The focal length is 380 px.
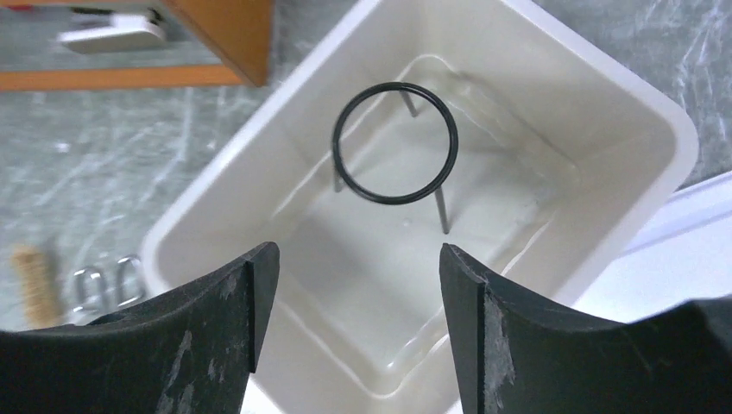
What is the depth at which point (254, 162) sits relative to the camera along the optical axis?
253 mm

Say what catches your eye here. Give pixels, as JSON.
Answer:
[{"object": "black wire tripod", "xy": [456, 142]}]

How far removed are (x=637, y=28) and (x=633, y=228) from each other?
0.880 feet

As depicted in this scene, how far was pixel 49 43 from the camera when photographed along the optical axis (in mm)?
435

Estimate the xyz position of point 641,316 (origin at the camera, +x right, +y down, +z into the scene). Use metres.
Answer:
(0.228, 0.095, 0.313)

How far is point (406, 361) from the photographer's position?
34.7cm

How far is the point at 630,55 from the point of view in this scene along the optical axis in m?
0.357

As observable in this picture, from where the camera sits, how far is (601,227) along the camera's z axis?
0.219 meters

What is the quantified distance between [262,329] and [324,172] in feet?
0.748

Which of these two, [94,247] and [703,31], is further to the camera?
[94,247]

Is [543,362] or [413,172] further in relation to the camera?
[413,172]

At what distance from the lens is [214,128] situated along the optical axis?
401 mm

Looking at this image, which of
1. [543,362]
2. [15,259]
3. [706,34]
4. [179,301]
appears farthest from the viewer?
[15,259]

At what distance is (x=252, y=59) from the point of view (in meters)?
0.363

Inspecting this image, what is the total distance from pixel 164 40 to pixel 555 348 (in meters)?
0.469

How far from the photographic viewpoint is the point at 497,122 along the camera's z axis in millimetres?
343

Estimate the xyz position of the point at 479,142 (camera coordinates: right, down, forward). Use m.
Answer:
(0.103, -0.060, 0.361)

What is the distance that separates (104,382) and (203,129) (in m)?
0.390
